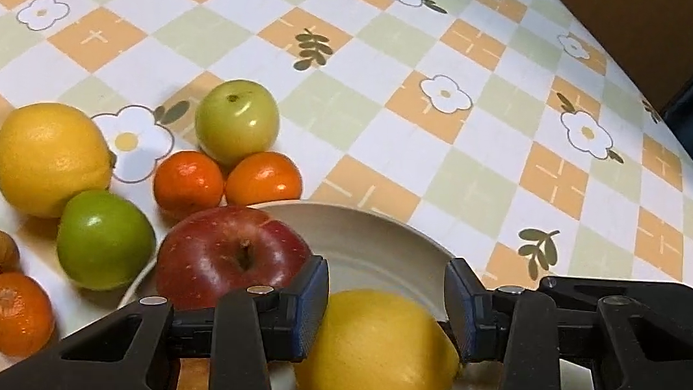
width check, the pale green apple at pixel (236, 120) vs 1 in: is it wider yep
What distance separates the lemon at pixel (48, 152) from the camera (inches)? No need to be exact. 7 in
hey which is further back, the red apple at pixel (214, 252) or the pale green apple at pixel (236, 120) the pale green apple
